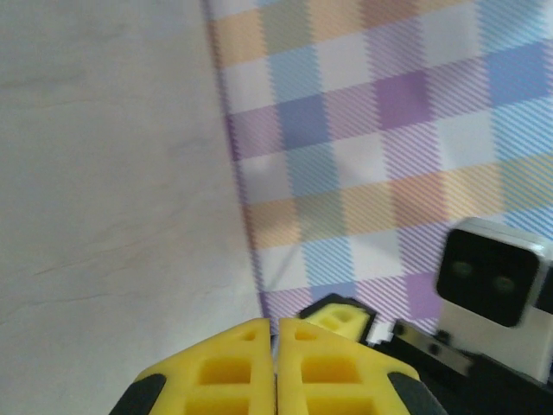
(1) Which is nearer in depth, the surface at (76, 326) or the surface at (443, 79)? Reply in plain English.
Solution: The surface at (76, 326).
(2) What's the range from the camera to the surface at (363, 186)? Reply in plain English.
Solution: Depth: 61.6 cm.
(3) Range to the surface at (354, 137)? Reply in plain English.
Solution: Somewhere near 61.0 cm.
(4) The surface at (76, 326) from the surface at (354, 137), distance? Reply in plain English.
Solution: About 52.3 cm, straight-line.
